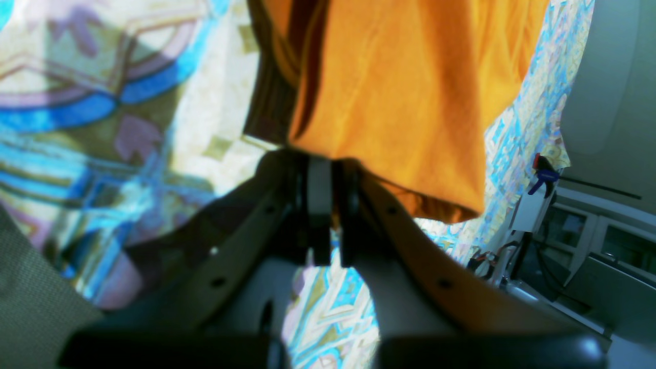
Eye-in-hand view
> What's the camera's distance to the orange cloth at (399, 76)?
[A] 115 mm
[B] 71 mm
A
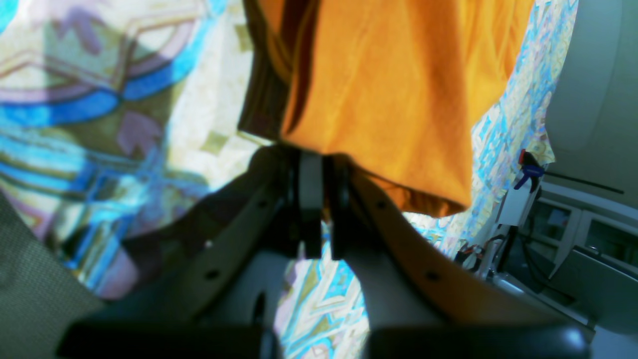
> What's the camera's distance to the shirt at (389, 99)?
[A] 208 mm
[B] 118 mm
B
